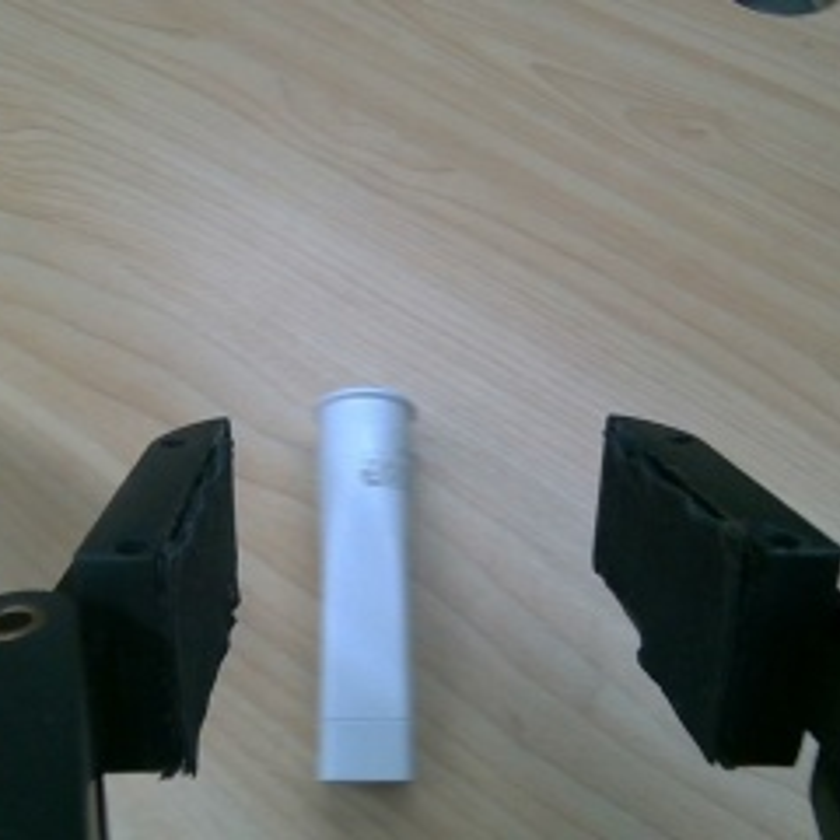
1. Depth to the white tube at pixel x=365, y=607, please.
Maybe 16.6 cm.
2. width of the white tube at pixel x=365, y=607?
Close to 1.9 cm.
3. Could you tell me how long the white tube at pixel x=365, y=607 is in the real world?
Approximately 8.6 cm.
